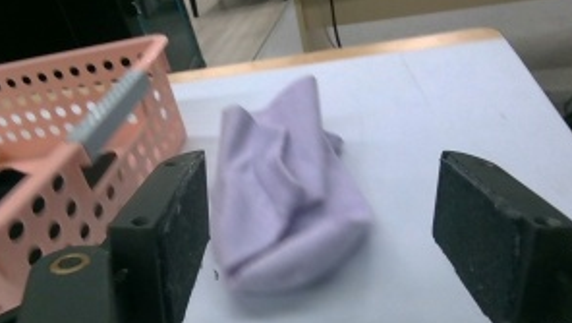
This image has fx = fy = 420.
(1) How far is the surface at column 257, row 256 from where the picture was taken?
A. 0.36 metres
B. 0.20 metres
Solution: B.
(2) Depth estimate for the surface at column 323, row 39, please.
A. 1.57 metres
B. 0.26 metres
C. 0.48 metres
D. 0.87 metres
Solution: A.
(3) depth check: the surface at column 323, row 4 vs the surface at column 356, row 103, which is farther
A. the surface at column 356, row 103
B. the surface at column 323, row 4
Solution: B.
(4) What's the camera depth reading for the surface at column 26, row 49?
A. 2.37 metres
B. 1.41 metres
Solution: B.
(5) So which is further, the surface at column 51, row 22 or the surface at column 182, row 111?
A. the surface at column 51, row 22
B. the surface at column 182, row 111
Solution: A.
